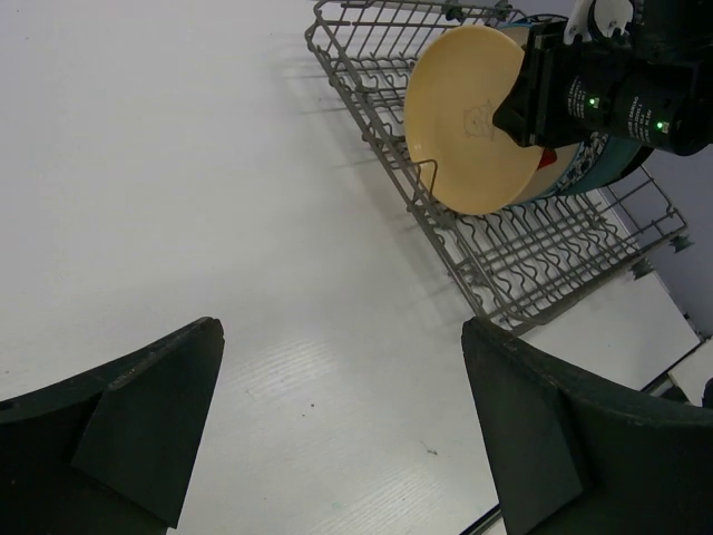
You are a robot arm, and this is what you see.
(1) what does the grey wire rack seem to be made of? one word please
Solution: metal
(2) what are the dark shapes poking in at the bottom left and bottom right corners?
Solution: they're the fingers of the gripper the camera is on.
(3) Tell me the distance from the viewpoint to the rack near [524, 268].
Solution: about 57.0 centimeters
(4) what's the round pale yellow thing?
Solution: it's a plate.
